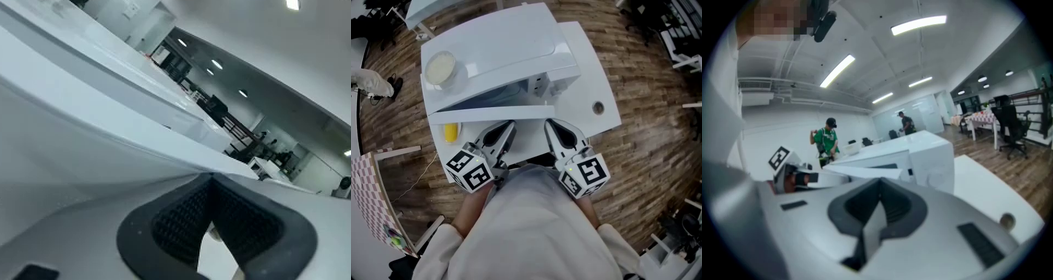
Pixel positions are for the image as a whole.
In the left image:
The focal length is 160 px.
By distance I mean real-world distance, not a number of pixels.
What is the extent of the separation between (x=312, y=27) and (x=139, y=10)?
476.4 cm

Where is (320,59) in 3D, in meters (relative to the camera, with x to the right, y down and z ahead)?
(2.644, -1.358, 2.040)

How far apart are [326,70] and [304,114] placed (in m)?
2.069

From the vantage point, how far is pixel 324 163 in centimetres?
378.5

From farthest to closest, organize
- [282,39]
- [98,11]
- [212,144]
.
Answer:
1. [98,11]
2. [282,39]
3. [212,144]

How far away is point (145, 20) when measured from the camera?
4.343 meters

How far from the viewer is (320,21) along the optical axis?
67.00 inches

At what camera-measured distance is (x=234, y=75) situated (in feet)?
14.691

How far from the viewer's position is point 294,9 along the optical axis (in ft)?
4.583

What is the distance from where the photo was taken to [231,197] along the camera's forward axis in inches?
3.62

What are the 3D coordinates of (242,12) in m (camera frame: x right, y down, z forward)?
(1.590, -3.134, 3.033)

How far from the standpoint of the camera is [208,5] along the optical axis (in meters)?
3.737

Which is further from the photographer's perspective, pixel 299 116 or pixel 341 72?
pixel 299 116

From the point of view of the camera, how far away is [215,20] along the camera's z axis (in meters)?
3.613

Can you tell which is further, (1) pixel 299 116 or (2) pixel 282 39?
(1) pixel 299 116

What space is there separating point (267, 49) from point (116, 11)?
428.2cm

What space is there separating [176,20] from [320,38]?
14.694 feet
